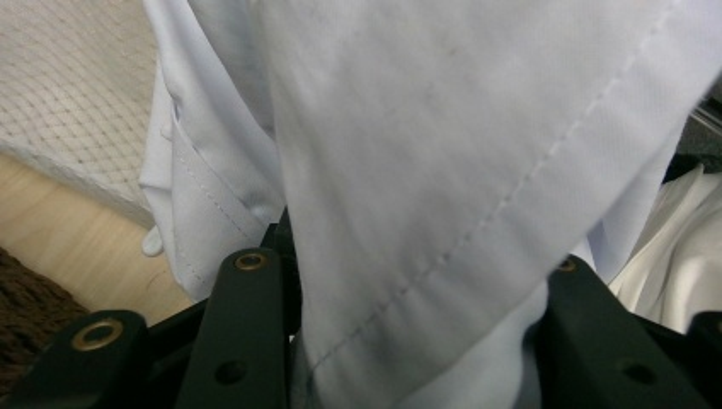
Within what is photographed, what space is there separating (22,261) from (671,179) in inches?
17.25

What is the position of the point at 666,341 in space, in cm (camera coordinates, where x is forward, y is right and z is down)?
(6.7, 5.6, 2.5)

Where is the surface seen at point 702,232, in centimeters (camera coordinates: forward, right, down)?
(24.2, 22.7, 1.9)

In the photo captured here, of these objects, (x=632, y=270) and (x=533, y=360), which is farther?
(x=632, y=270)

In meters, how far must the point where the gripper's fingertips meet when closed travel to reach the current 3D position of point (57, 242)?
0.174

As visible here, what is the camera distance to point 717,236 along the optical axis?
0.782 feet

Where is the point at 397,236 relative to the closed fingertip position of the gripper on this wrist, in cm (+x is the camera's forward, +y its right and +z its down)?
(-5.5, -0.5, -0.2)

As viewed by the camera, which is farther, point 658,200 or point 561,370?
point 658,200

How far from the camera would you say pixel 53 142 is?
189 millimetres

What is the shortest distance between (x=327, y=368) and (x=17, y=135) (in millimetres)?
220

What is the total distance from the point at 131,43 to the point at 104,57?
1.6cm

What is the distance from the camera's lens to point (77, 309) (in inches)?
6.61

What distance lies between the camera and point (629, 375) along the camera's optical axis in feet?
0.167

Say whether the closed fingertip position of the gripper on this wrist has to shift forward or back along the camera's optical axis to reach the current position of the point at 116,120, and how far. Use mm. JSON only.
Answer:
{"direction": "forward", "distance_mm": 83}

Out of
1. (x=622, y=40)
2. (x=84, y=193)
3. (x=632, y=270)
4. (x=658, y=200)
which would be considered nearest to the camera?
(x=622, y=40)

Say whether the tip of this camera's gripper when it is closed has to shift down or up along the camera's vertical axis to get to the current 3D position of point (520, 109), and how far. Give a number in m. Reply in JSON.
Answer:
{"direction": "up", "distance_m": 0.019}

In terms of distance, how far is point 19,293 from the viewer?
0.496 feet

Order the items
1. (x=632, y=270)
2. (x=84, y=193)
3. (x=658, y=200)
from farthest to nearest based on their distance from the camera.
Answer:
1. (x=658, y=200)
2. (x=632, y=270)
3. (x=84, y=193)

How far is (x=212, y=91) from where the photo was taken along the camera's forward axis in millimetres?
102

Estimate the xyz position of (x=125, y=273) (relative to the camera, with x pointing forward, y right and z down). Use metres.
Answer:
(0.180, -0.115, 0.034)

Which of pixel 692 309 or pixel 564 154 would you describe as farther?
pixel 692 309

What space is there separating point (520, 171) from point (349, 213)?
27mm

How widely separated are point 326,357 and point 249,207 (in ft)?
0.200

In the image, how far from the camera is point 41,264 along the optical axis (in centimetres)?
17.6

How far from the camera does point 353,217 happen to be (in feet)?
0.200

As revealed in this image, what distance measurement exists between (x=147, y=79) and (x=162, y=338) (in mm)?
181

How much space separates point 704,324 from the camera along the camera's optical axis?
0.063 m
